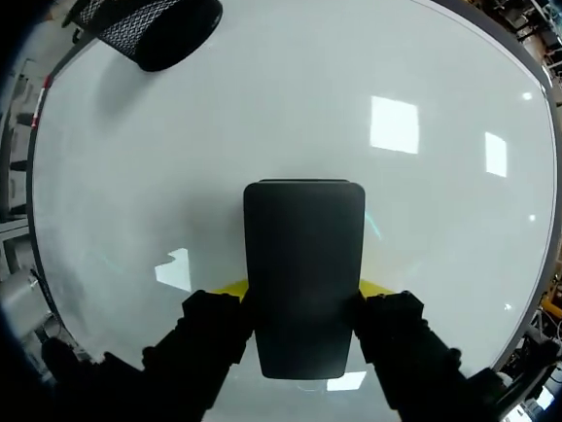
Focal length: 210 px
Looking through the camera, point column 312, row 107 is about 10.1 cm away.
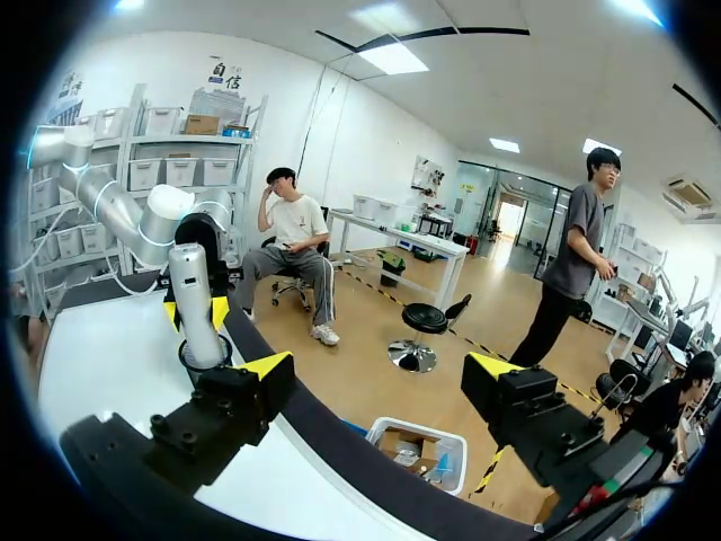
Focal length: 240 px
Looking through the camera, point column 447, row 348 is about 187.1 cm away.
